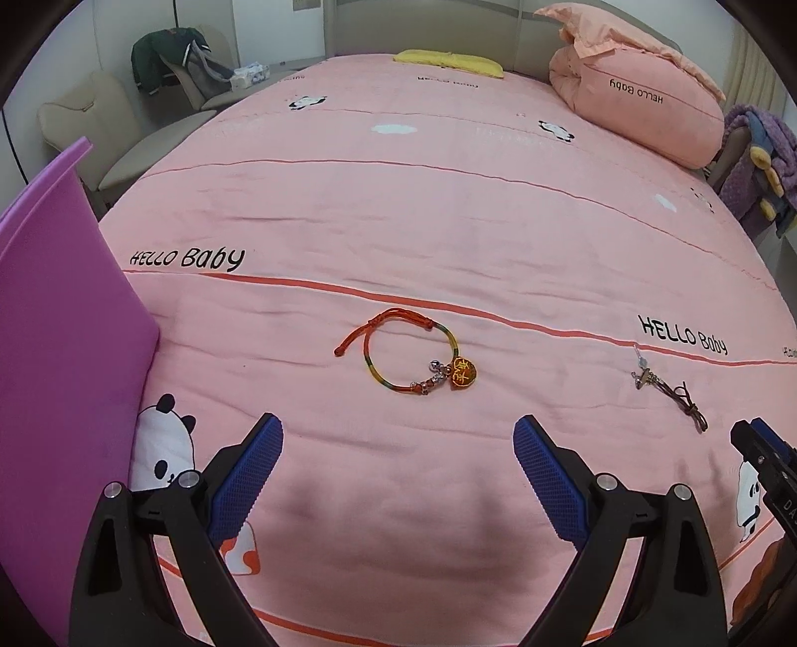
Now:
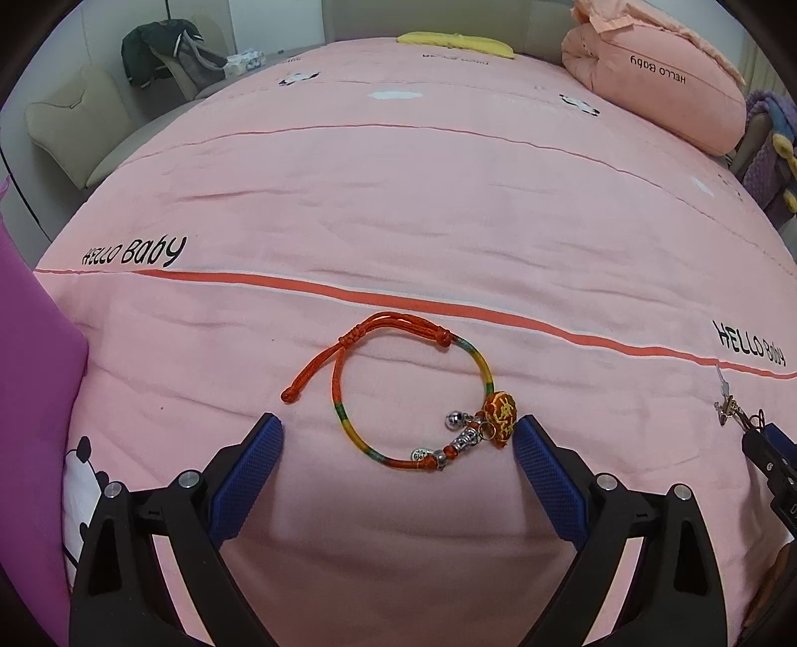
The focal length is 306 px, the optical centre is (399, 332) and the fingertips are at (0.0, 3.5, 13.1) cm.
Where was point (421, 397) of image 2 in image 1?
[415, 353]
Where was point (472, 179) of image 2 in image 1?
[451, 213]
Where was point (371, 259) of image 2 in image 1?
[383, 273]
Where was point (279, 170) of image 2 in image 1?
[308, 201]
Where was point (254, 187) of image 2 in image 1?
[291, 215]
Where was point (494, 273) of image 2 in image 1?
[462, 283]
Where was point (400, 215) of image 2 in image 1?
[401, 243]
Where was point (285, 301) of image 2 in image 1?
[330, 298]
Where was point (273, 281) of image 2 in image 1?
[320, 285]
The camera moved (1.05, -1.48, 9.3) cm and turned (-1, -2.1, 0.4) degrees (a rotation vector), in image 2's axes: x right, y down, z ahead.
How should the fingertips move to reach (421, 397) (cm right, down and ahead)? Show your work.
Match in image 1: (415, 353)
Lens distortion: small
With the camera's turn undone = (415, 353) rotated by (1, 2.1, -0.4) degrees = (426, 348)
Parallax in y = 348 − 397 = -49 px
Pixels from centre = 348 − 332 = 16 px
Depth = (focal length × move down − pixels from centre × move ahead) ÷ parallax = (306 × (-1.48) − 16 × 9.3) ÷ (-49) = (-452.88 − 148.8) ÷ (-49) = -601.68 ÷ (-49) = 12.3 cm
Right of the camera = (x − centre x) × depth ÷ focal length = (421 − 399) × 12.3 ÷ 306 = 0.9 cm
Down from the camera = (y − centre y) × depth ÷ focal length = (397 − 332) × 12.3 ÷ 306 = 2.6 cm
Offset = (right, down, depth) − fingertips = (0.9, 2.6, 12.3) − (0.0, 3.5, 13.1) = (0.9, -0.9, -0.8) cm
If I closed now, would that point be between the fingertips? maybe
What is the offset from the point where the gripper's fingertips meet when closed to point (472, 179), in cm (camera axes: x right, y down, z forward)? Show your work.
Match in image 1: (451, 213)
Lens distortion: too large to triangulate
Depth by eye ≈ 20.8 cm
Right of the camera ≈ 5.6 cm
Down from the camera ≈ -11.7 cm
Offset = (right, down, depth) − fingertips = (5.6, -11.7, 20.8) − (0.0, 3.5, 13.1) = (5.6, -15.2, 7.7) cm
If I closed now, would that point be between the fingertips? no
